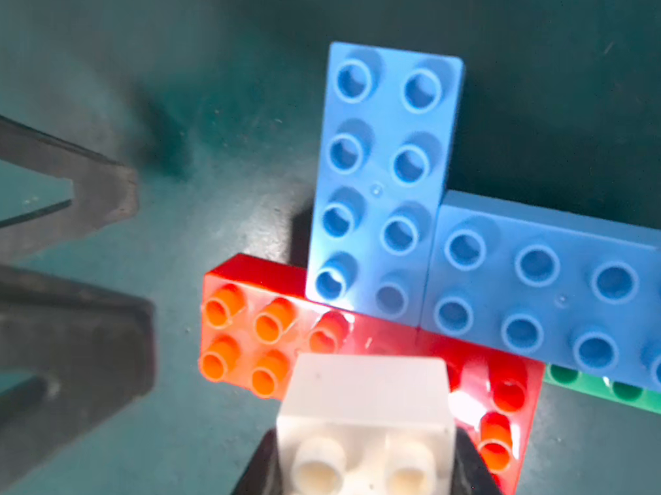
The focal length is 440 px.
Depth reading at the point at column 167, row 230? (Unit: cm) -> Roughly 18.5 centimetres from the viewpoint.
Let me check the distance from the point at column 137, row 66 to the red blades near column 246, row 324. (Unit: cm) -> About 10.5 centimetres, straight-line.
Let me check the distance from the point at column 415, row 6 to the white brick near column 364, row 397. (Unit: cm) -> Straight line: 11.3 centimetres.
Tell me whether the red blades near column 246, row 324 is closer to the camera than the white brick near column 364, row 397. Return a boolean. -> False
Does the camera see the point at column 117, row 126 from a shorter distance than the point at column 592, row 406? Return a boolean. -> False
